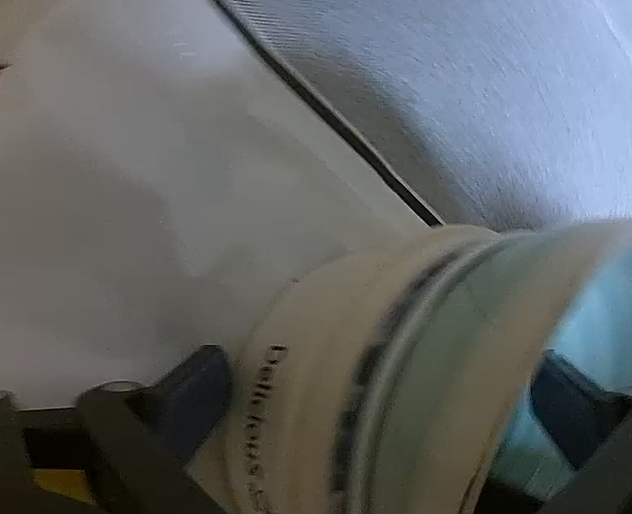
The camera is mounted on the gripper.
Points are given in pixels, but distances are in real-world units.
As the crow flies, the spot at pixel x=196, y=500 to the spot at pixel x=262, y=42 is 137 mm.
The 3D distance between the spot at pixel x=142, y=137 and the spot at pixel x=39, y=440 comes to 86 mm.
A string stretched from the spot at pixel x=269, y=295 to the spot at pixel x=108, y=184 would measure 56 mm.
